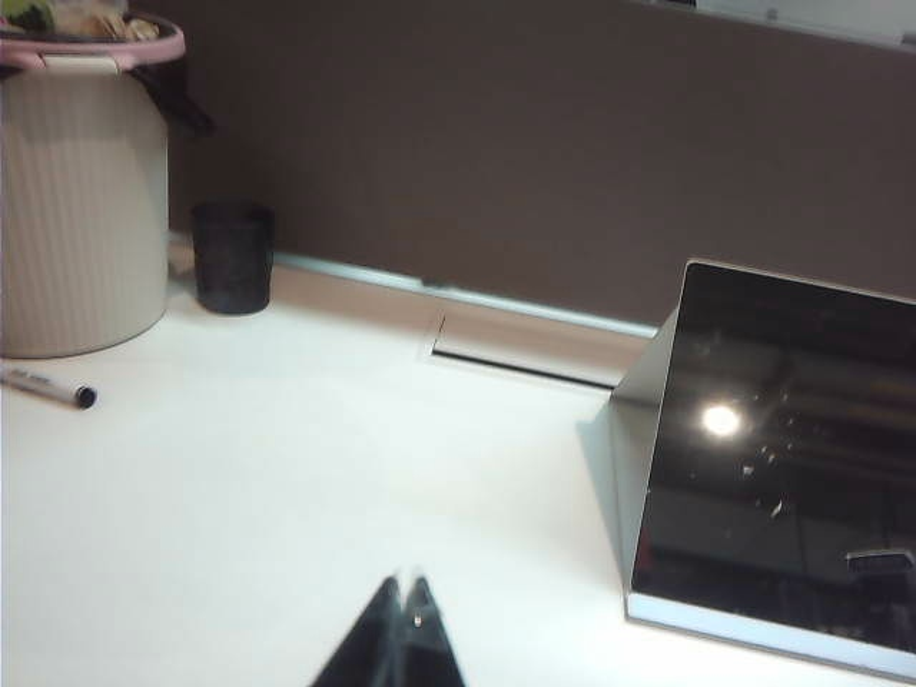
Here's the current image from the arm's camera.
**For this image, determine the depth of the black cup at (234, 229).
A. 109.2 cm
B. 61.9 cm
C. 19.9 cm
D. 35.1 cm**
B. 61.9 cm

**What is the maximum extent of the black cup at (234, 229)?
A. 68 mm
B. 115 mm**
B. 115 mm

